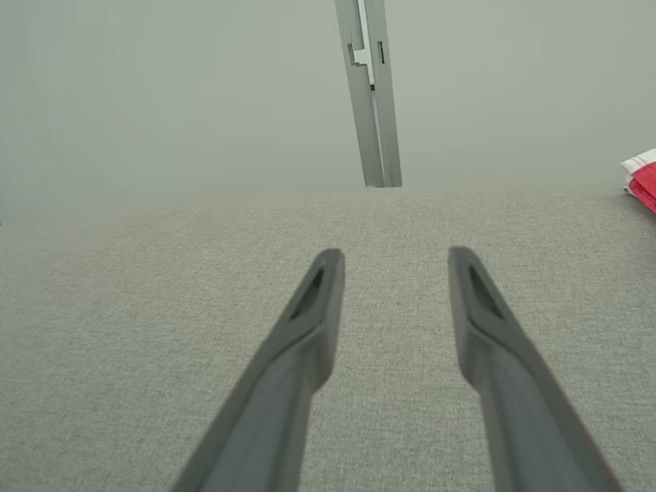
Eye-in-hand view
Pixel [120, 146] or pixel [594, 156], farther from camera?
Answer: Pixel [120, 146] is further.
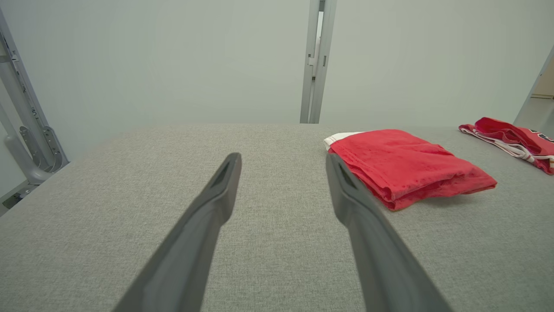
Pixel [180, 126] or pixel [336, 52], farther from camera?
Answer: Pixel [336, 52] is further.
